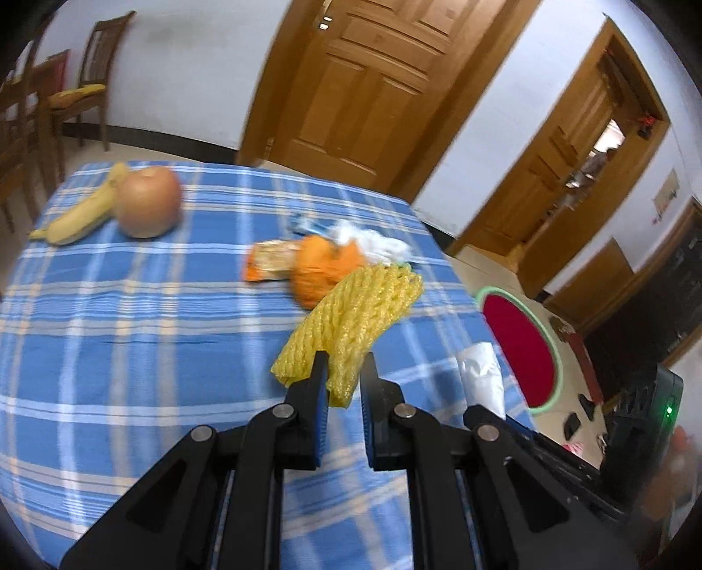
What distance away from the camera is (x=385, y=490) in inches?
6.04

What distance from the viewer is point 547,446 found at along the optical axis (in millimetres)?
146

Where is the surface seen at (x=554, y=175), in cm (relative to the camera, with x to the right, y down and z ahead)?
(150.8, -84.0, 140.8)

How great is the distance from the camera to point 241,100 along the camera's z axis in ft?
3.262

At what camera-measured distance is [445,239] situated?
1.526 m

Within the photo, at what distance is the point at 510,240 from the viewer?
6.316 ft

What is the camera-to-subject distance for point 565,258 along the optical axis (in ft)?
4.986

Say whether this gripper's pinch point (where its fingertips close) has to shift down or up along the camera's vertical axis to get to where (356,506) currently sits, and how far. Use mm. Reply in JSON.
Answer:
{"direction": "down", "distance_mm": 112}

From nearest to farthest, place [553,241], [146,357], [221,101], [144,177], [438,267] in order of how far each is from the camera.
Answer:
[146,357], [144,177], [438,267], [221,101], [553,241]

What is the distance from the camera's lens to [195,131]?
3.606 ft

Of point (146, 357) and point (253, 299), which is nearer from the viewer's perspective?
point (146, 357)

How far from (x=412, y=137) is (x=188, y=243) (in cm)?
142.9

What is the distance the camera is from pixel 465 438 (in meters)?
0.067

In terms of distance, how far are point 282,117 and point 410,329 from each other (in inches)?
58.67

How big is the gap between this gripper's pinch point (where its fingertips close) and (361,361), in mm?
16

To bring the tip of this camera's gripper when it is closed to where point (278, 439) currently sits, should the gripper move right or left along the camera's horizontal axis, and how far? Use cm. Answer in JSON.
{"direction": "left", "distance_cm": 1.9}

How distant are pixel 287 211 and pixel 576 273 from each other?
2286 mm

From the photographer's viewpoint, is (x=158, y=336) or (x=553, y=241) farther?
(x=553, y=241)

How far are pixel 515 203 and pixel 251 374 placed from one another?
2.044 metres

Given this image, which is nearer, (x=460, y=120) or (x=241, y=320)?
(x=241, y=320)

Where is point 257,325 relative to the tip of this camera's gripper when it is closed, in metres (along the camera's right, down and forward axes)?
(-0.070, -0.007, 0.070)

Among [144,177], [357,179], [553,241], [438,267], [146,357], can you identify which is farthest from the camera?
[553,241]

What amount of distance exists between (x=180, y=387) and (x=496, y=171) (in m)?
1.524

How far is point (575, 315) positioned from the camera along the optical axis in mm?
1891

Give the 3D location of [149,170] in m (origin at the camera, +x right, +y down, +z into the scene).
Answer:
(-0.176, -0.106, 0.173)

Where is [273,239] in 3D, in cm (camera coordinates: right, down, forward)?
(-7.8, -5.3, 26.9)

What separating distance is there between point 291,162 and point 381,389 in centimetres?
163.1
